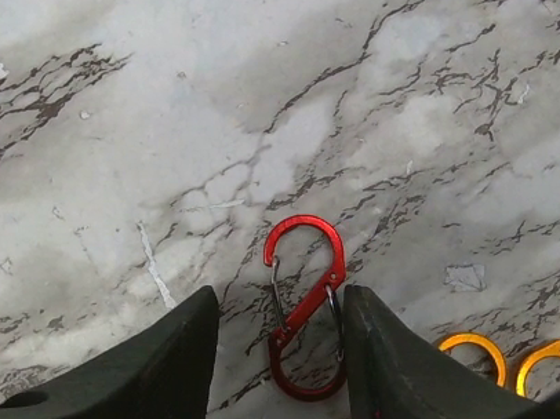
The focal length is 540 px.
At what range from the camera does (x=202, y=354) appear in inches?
4.59

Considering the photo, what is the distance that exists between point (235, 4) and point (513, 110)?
8.7cm

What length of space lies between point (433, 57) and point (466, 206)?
44 millimetres

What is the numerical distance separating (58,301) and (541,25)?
160mm

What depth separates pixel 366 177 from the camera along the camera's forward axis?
0.506ft

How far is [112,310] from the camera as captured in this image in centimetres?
15.4

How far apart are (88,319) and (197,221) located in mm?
41

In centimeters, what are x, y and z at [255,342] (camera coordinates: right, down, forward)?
(-0.7, 3.7, 15.1)

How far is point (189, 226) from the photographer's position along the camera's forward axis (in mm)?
155

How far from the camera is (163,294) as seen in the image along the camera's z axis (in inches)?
6.05

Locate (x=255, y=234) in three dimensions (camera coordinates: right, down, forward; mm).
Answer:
(-7, 7, 154)

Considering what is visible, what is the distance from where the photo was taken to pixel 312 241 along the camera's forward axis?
153 millimetres

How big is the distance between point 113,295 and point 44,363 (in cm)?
2.7

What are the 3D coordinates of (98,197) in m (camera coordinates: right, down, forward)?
(-0.052, -0.003, 0.157)

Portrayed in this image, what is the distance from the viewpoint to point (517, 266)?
0.493ft

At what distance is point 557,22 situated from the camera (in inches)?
6.13

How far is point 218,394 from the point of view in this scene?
15.0cm

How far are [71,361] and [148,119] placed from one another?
0.237ft
